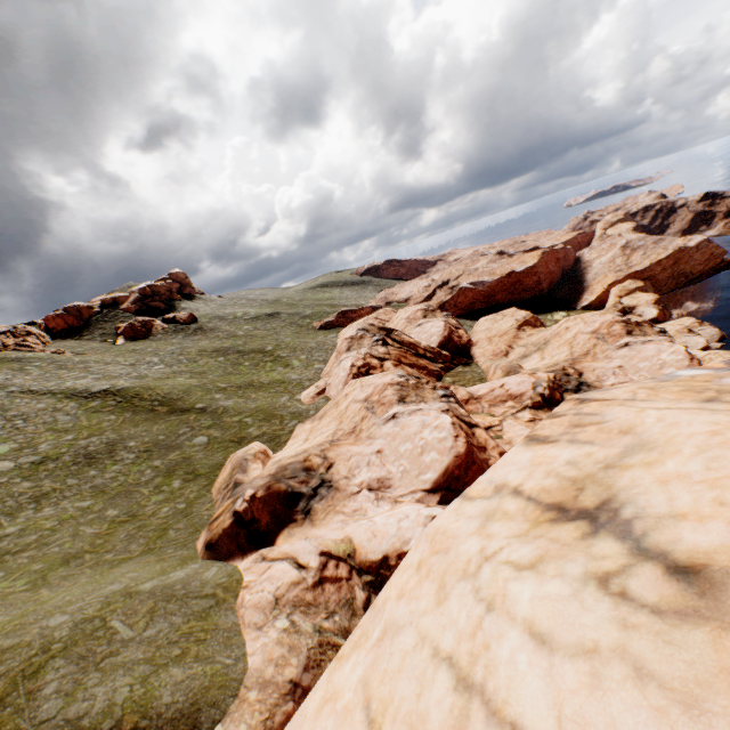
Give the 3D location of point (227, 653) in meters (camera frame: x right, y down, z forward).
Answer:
(-5.00, 10.47, 13.27)

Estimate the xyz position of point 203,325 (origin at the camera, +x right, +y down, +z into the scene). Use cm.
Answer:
(-2999, -731, 6781)

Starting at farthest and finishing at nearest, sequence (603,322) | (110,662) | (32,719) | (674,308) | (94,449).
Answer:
(674,308), (603,322), (94,449), (110,662), (32,719)

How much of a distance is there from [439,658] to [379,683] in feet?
1.95

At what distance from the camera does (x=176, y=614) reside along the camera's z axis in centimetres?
1447

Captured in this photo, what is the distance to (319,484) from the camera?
22547mm

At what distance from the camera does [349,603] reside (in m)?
15.3

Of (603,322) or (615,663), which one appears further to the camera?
(603,322)

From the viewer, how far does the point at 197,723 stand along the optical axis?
1090cm

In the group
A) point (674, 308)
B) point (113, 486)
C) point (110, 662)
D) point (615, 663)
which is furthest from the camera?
point (674, 308)

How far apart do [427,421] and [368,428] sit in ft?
16.1

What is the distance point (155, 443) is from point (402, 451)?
21670mm

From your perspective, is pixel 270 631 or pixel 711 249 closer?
pixel 270 631

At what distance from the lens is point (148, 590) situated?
15.5 m

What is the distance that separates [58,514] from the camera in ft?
74.3

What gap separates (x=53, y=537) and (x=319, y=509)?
599 inches

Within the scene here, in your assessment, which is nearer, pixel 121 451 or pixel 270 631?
pixel 270 631

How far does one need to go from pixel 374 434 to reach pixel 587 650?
2343 centimetres

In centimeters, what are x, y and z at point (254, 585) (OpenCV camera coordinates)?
(-483, 969, 1603)

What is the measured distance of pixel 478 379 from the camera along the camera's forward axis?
42.2 m

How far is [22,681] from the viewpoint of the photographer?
1109cm

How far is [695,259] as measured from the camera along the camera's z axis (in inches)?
2420

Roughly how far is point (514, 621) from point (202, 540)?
2182cm
